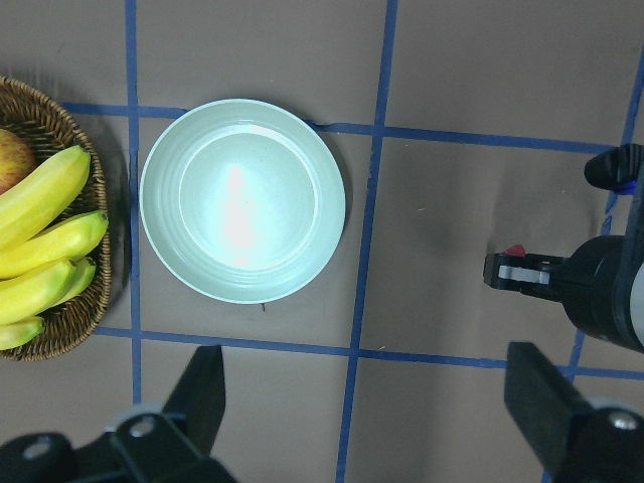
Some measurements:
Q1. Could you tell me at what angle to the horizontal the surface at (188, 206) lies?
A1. About 3 deg

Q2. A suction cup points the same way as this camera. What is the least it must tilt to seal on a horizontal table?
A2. About 15 deg

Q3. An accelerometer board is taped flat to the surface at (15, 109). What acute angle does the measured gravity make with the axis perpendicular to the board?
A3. About 42 deg

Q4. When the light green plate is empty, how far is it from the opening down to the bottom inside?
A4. About 0.7in

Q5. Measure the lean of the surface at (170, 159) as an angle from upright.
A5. About 60 deg

